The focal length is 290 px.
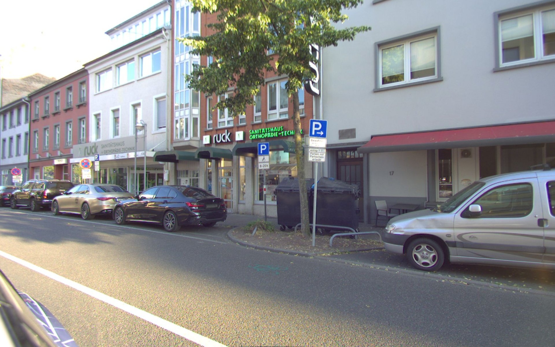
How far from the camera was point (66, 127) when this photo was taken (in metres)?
23.7

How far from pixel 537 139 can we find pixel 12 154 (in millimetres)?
42556

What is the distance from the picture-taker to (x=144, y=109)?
17594mm

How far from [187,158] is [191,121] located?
196cm

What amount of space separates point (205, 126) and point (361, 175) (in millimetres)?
8150

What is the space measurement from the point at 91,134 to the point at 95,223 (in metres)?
13.0

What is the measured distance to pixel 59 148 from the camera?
79.5 feet

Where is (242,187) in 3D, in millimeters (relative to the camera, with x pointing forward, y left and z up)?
(13602, 1462, -677)

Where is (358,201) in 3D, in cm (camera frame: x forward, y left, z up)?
(780, -229, -77)

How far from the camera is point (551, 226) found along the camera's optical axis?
412 centimetres

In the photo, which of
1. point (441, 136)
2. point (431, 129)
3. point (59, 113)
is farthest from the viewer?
point (59, 113)

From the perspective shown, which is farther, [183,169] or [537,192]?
[183,169]

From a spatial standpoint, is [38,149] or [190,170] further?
[38,149]

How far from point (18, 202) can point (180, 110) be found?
11.4m

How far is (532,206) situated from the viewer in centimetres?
435

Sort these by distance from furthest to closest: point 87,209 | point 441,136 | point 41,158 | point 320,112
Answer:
point 41,158
point 87,209
point 320,112
point 441,136

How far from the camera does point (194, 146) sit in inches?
578

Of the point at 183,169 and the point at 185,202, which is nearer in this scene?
the point at 185,202

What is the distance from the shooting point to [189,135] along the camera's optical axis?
14.7 m

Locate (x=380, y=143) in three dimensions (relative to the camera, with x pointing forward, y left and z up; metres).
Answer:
(8.56, -3.19, 0.83)

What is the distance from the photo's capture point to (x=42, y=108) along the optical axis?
26658 mm

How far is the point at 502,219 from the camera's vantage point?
444 cm

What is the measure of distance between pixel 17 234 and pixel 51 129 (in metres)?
21.6
